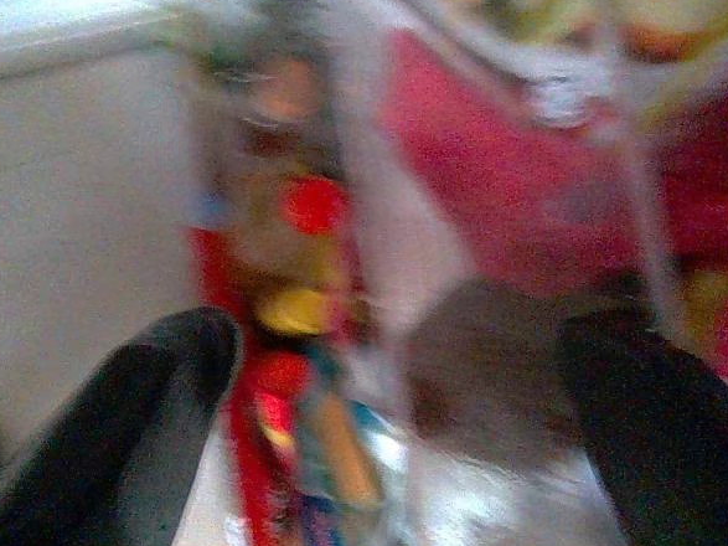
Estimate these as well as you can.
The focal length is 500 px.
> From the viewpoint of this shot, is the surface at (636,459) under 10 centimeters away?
Yes
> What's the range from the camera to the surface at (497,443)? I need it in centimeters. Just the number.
10.3
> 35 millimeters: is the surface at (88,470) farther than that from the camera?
Yes
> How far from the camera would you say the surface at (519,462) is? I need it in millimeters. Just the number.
102
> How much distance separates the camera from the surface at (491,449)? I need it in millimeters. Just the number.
103
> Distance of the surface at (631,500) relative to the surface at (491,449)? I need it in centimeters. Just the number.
2.8
